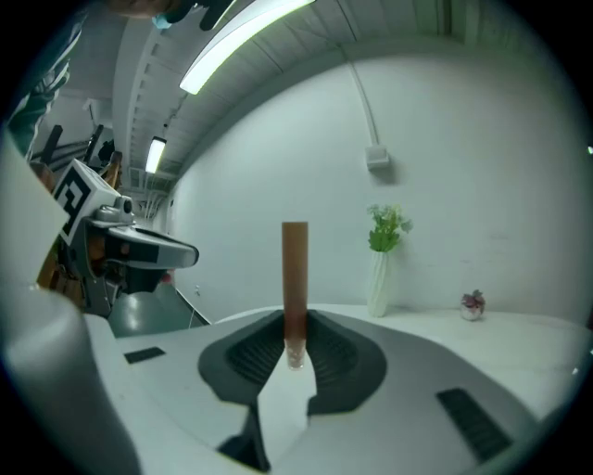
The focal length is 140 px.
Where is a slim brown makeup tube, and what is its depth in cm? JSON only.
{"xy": [294, 279], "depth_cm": 9.1}
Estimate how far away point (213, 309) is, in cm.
117.4
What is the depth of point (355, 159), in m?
0.54
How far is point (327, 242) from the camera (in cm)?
59.8
